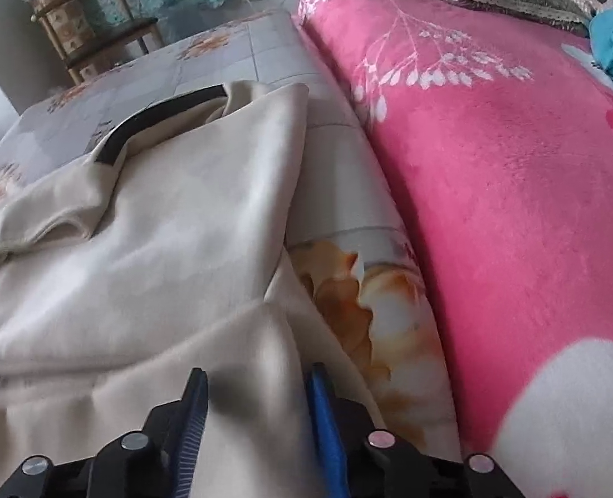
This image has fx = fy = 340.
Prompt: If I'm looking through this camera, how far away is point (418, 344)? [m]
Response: 0.135

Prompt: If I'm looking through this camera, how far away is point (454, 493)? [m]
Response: 0.061

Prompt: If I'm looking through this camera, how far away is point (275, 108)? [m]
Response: 0.225

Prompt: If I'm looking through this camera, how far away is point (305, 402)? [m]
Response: 0.106

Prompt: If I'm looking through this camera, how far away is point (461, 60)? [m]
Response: 0.247

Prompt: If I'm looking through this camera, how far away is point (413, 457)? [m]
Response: 0.067

